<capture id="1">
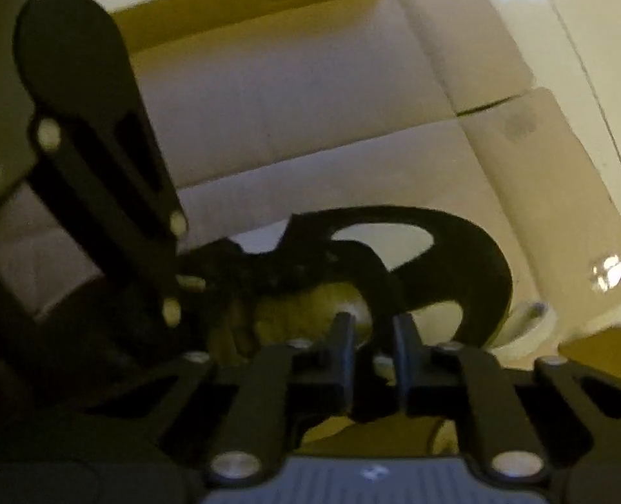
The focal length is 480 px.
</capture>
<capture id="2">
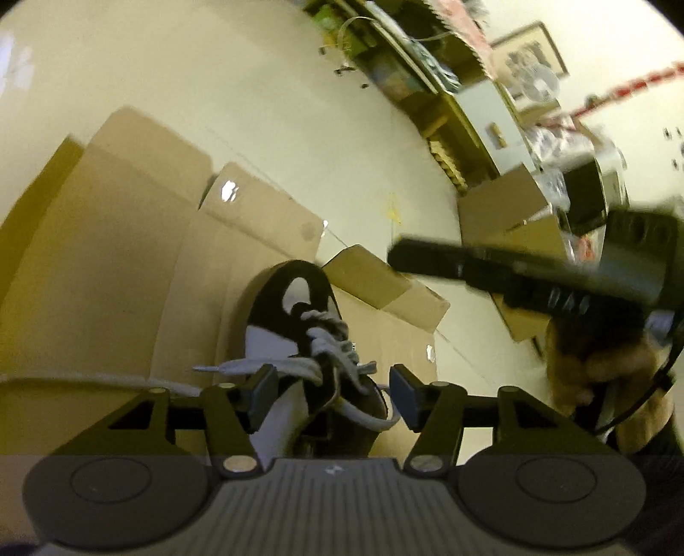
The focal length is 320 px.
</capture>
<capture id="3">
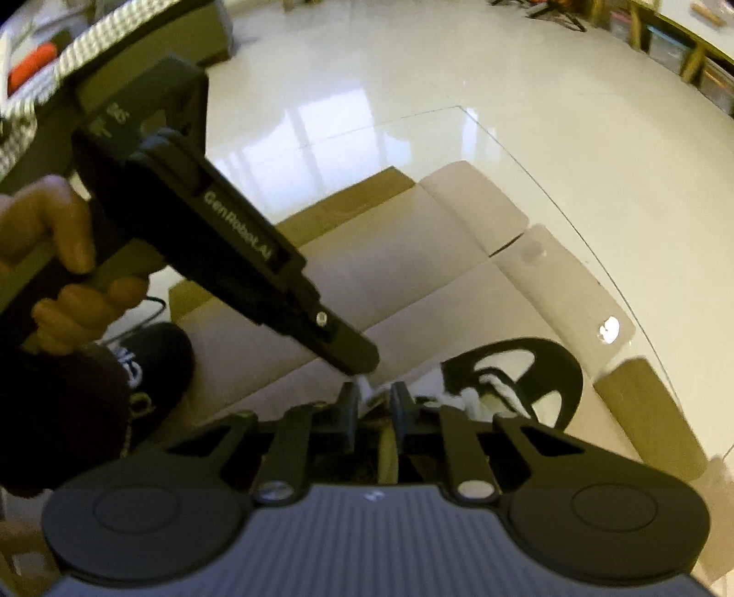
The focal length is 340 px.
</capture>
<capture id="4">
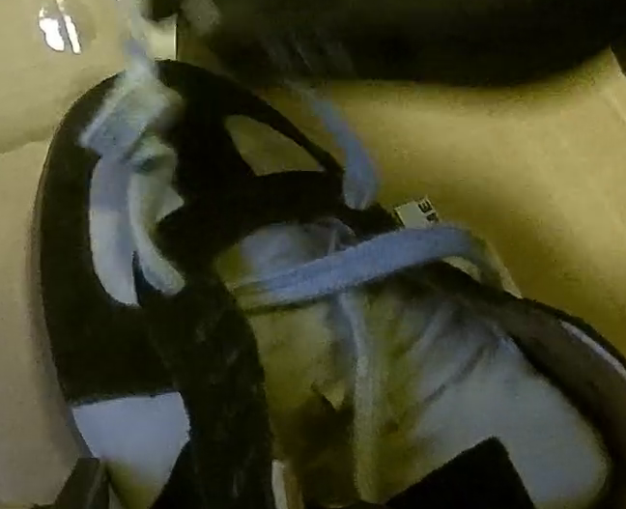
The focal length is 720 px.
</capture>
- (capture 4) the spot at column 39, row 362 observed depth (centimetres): 20
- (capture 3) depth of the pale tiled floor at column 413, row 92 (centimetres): 51
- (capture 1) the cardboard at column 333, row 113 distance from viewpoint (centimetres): 30
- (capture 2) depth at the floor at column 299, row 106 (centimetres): 51
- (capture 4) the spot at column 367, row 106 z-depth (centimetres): 28
